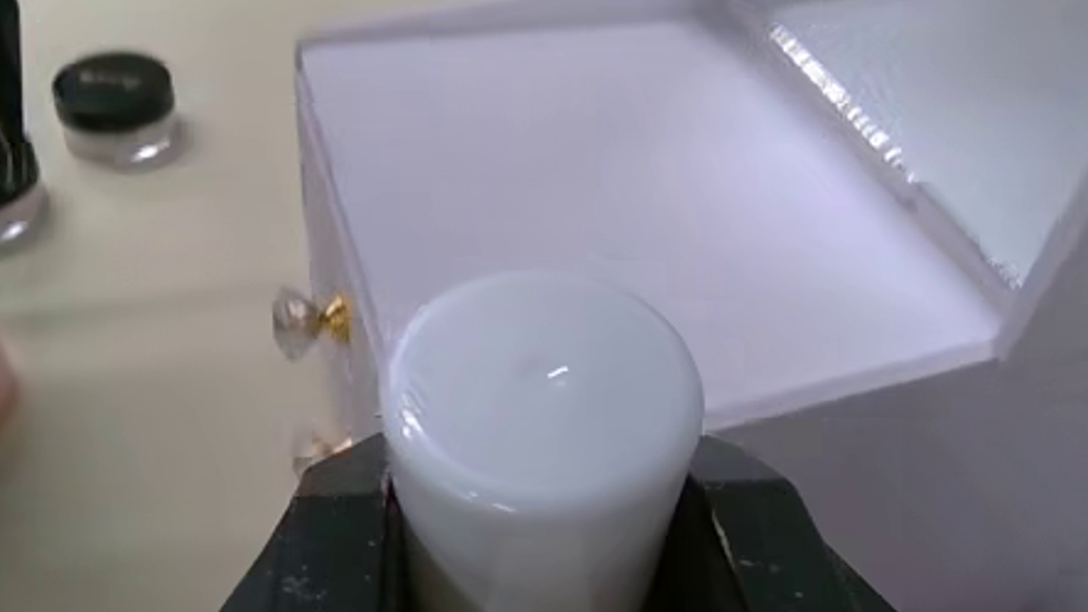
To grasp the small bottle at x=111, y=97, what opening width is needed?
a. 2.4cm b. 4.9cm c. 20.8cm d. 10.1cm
b. 4.9cm
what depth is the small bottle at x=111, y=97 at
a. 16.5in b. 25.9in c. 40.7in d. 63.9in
a. 16.5in
